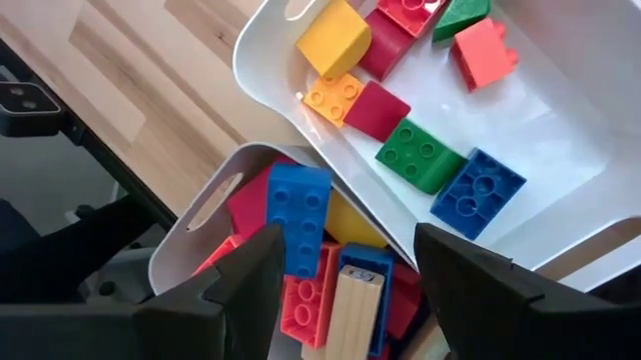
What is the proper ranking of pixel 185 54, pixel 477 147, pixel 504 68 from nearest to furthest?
pixel 504 68 → pixel 477 147 → pixel 185 54

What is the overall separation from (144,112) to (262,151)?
0.18m

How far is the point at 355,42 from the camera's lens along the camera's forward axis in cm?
18.7

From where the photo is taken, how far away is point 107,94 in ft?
0.99

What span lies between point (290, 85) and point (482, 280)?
6.99 inches

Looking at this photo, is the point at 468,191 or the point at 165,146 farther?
the point at 165,146

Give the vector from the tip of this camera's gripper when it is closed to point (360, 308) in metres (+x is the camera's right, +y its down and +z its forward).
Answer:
(0.009, 0.056, 0.082)

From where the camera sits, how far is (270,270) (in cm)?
8.5

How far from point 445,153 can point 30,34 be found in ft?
1.32

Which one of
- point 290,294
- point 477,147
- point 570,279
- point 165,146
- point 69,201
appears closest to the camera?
point 570,279

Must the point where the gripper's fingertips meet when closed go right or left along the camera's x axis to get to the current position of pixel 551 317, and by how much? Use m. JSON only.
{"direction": "right", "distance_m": 0.027}

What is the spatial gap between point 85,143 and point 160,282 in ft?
0.65

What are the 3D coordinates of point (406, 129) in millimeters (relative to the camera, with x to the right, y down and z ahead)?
(50, -34, 205)

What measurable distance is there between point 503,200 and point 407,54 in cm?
11.1

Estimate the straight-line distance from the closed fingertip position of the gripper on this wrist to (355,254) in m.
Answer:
0.10

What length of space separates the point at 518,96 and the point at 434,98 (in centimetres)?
5.0

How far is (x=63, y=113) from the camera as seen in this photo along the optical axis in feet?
1.01

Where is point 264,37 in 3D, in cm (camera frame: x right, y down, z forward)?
(-3.3, -7.8, 17.3)

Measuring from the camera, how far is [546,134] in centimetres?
20.1

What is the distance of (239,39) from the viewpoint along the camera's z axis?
0.534 ft

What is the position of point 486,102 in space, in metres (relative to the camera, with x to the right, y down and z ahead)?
(0.102, -0.051, 0.207)

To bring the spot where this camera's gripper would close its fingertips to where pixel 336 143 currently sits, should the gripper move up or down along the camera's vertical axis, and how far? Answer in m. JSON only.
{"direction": "up", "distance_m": 0.045}

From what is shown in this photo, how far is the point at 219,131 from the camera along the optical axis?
27.4cm

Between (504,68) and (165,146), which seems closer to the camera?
(504,68)

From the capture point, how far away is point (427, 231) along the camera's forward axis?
102 millimetres

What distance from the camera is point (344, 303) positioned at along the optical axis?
0.634 feet

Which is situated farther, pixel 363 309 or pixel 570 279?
pixel 363 309
